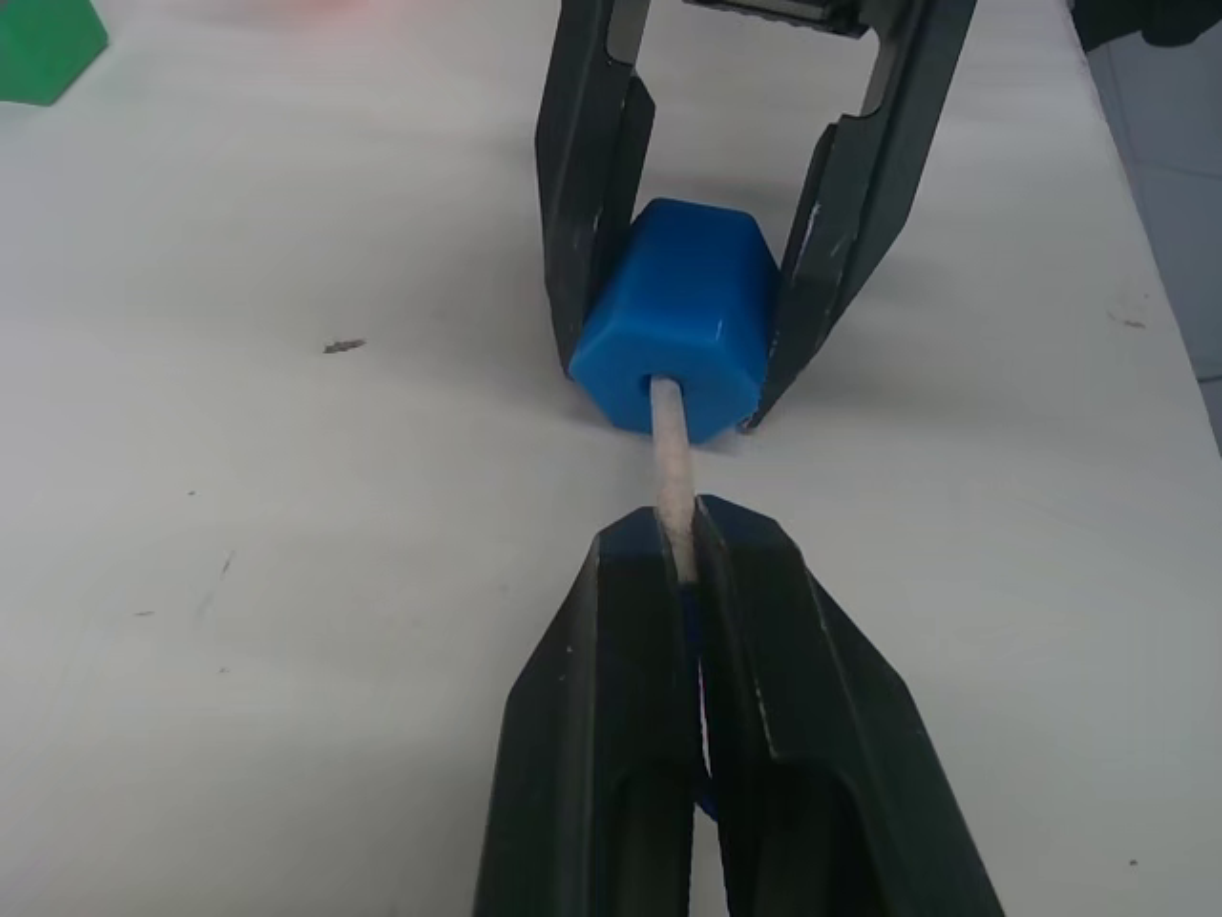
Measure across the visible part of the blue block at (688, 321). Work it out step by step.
Physical size: about 2.9 cm
Endpoints: (595, 305), (772, 336)
Apparent size = sqrt((772 - 595)^2 + (336 - 305)^2) = 180 px
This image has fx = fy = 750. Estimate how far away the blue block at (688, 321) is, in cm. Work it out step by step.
Distance = focal length * physical size / apparent size = 750 * 2.9 / 180 = 12.1 cm
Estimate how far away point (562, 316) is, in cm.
12.6
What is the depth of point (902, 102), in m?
0.11
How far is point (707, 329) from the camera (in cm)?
11.3
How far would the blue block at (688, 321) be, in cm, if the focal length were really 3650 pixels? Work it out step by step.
Distance = focal length * physical size / apparent size = 3650 * 2.9 / 180 = 58.8 cm
